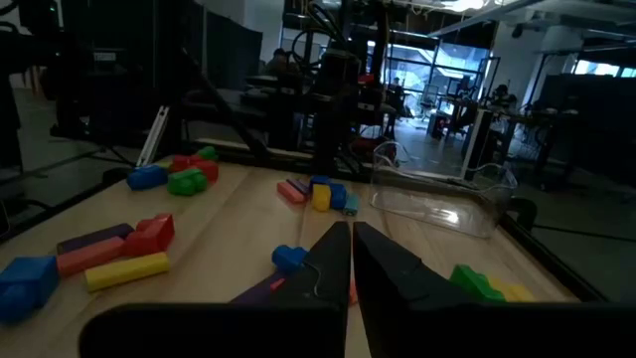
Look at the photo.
> As seen from the camera, a string stretched from the gripper to the red block at <149, 242> would run in which direction, right or left?
left
> If you nudge a selection box from the red block at <149, 242> to the green block at <471, 279> on this image using arrow keys, do you press right or left?
right
> Would tapping the yellow block at <117, 272> from the left move it closer to the middle of the image?
yes
> If a robot correctly reported which side of the green block at <471, 279> the yellow block at <117, 272> is on, what did it report, right or left?
left
